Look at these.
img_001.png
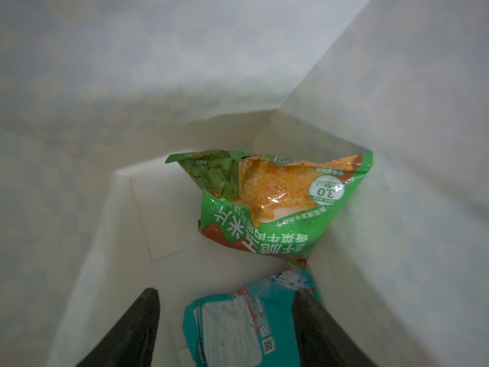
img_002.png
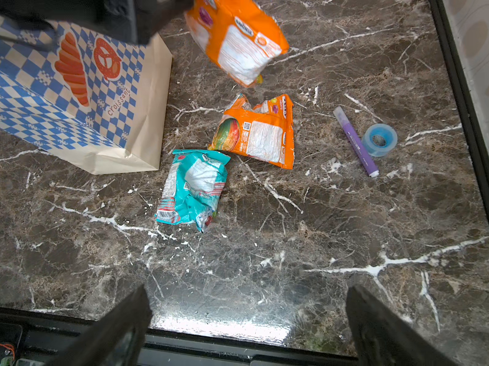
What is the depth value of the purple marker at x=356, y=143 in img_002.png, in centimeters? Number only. 34.9
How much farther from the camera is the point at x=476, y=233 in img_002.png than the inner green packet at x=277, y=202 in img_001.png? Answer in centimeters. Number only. 15.1
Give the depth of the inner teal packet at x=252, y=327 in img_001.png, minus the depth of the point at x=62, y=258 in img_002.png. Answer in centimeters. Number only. -20.0
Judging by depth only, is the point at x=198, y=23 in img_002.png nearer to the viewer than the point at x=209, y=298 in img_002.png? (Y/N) Y
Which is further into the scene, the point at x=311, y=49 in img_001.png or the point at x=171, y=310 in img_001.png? point at x=171, y=310 in img_001.png
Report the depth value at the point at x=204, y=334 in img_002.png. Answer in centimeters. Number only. 32.5
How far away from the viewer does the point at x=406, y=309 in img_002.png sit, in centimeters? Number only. 28.4
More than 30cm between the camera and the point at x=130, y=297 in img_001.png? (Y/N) N
